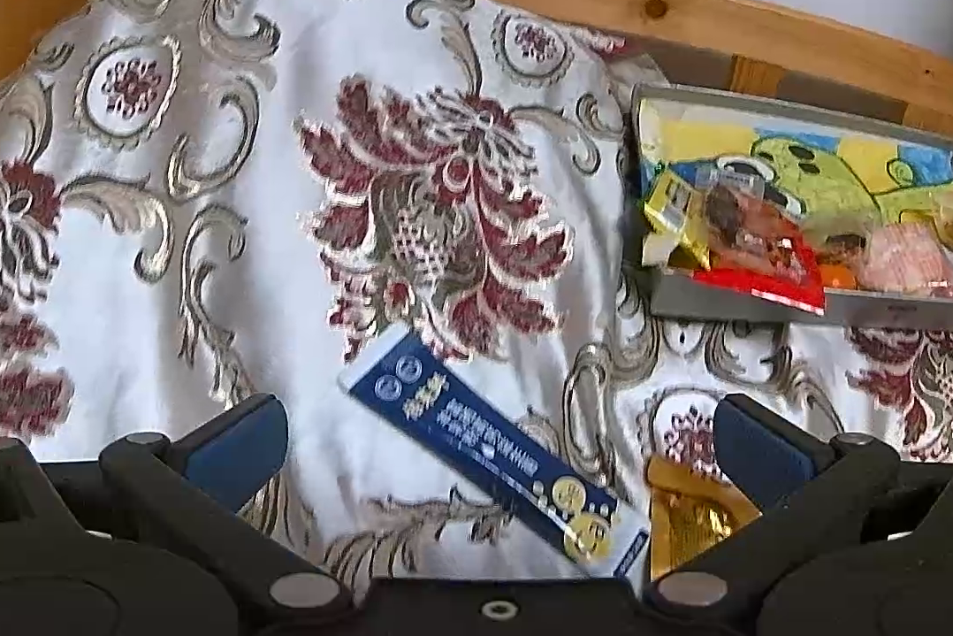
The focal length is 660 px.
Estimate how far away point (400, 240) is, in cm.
32.7
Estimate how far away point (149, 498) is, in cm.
7.3
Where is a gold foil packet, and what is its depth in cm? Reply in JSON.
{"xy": [692, 521], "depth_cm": 28.2}
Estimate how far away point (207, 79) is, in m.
0.314
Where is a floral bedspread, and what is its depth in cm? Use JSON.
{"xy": [157, 198], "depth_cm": 29.0}
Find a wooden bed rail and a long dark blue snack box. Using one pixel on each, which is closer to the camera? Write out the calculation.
Wooden bed rail: pixel (670, 3), depth ≈ 54.3 cm
Long dark blue snack box: pixel (493, 455), depth ≈ 28.2 cm
Compare the depths: 28.2 < 54.3
Closer: long dark blue snack box
